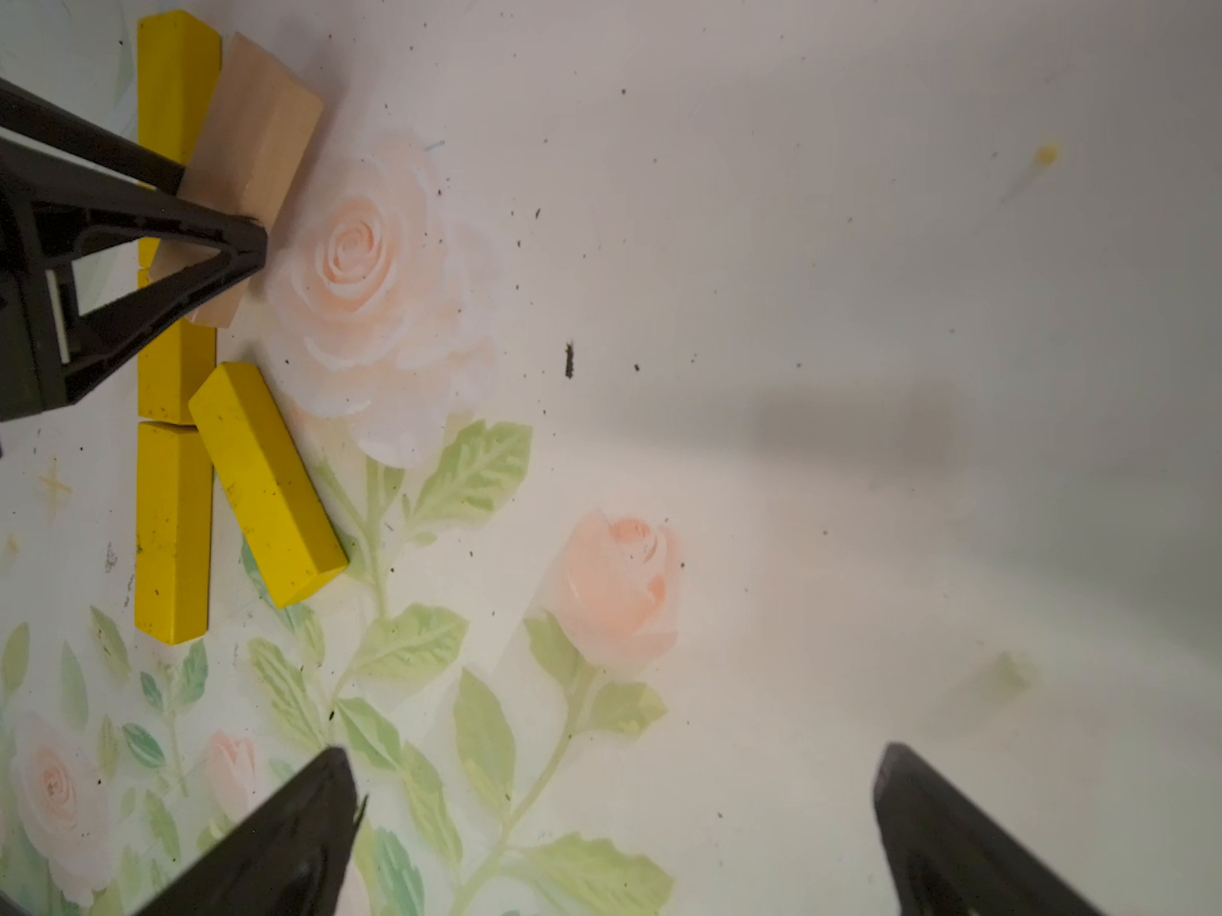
Prompt: how big is the shorter yellow block near (286, 525) lengthwise
Give it in cm.
Response: The length of the shorter yellow block near (286, 525) is about 9.4cm.

